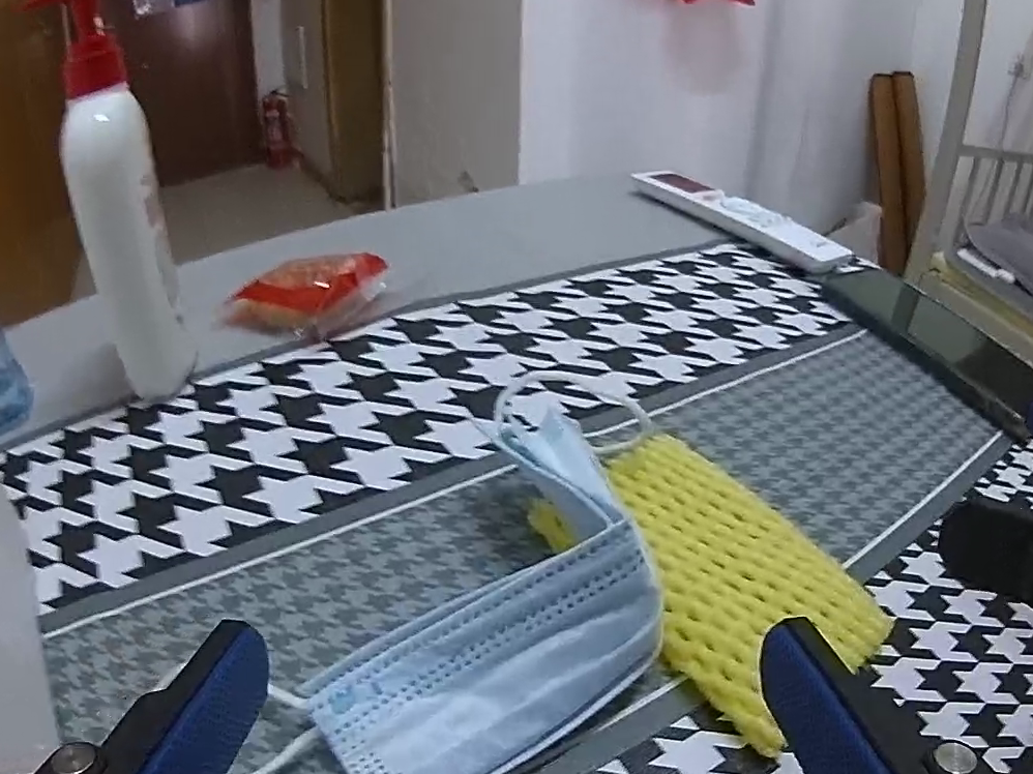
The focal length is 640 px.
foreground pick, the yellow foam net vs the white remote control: yellow foam net
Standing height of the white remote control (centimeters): 2.2
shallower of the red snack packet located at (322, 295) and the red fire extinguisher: red snack packet
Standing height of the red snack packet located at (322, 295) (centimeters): 2.9
